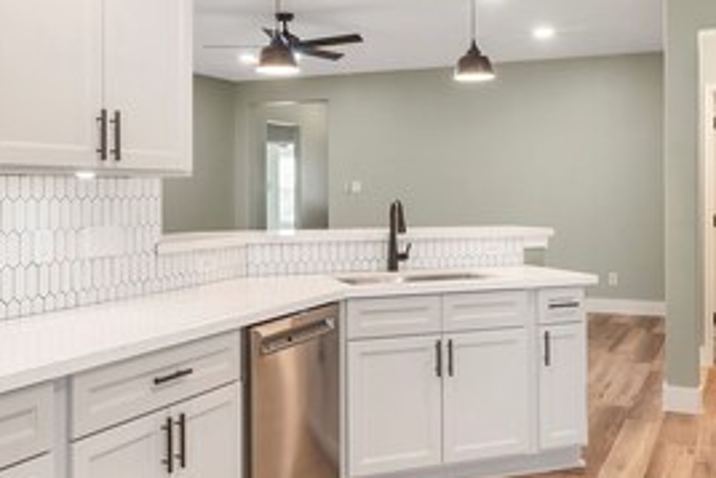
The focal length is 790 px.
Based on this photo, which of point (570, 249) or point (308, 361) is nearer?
point (308, 361)

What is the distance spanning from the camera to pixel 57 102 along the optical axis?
7.91 ft

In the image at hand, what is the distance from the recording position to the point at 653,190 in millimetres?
7914

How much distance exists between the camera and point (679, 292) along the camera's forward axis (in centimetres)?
474

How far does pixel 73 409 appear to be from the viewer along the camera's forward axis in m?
2.09

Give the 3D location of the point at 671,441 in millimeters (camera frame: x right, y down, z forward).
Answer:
(1692, 1076, 4300)

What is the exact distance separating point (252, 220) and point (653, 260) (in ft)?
15.7

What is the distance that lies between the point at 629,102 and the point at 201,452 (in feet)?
21.8

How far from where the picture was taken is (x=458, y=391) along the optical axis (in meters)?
3.62

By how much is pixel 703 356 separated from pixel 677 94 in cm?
228

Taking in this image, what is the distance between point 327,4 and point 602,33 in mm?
2651

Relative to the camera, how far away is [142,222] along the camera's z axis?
321cm

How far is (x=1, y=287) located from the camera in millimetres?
2638

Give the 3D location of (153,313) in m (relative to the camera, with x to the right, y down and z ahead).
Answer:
(-0.70, 0.25, 2.75)

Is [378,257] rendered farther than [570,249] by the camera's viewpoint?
No

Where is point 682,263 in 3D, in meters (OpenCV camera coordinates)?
(1.95, 0.13, 4.72)

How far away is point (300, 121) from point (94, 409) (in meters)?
7.88

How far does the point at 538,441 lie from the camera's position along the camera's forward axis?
3760 mm

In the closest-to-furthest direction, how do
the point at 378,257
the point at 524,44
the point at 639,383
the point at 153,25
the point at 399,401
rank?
1. the point at 153,25
2. the point at 399,401
3. the point at 378,257
4. the point at 639,383
5. the point at 524,44

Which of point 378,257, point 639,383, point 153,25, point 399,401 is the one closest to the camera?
point 153,25

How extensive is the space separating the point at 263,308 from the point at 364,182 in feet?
21.1

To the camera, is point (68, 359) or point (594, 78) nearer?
point (68, 359)

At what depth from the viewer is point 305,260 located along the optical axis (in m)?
4.01
